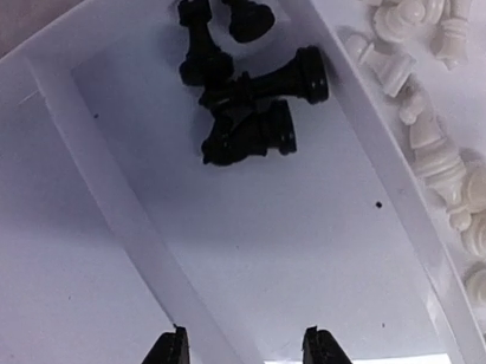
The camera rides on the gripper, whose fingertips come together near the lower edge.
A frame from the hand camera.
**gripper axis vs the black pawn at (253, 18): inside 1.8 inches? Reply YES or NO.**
NO.

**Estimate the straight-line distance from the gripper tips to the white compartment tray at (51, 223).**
90 millimetres.

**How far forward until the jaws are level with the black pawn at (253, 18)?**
73 millimetres.

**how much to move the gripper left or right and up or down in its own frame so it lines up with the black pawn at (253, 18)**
3 millimetres to the right; 65 millimetres up.

